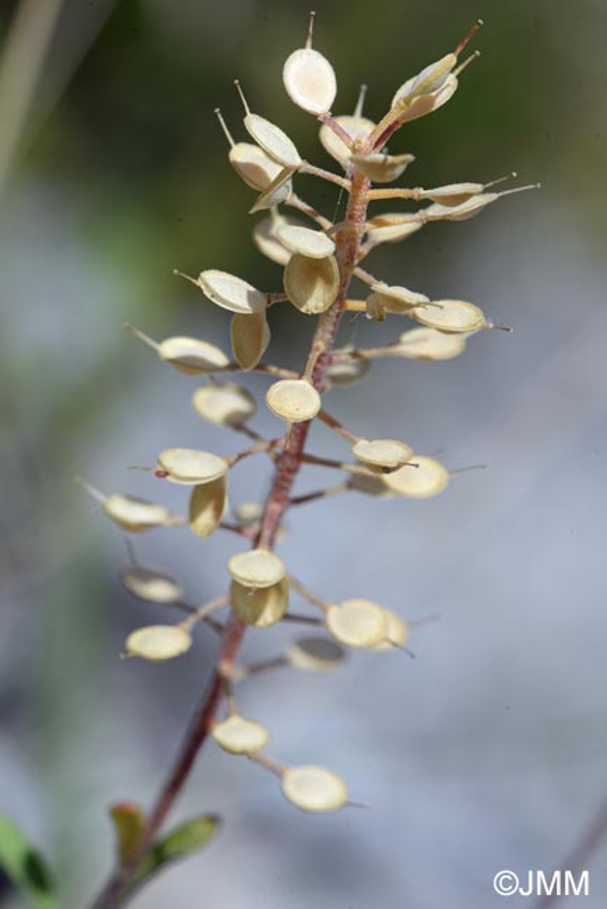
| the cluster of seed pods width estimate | 2.2 centimetres |
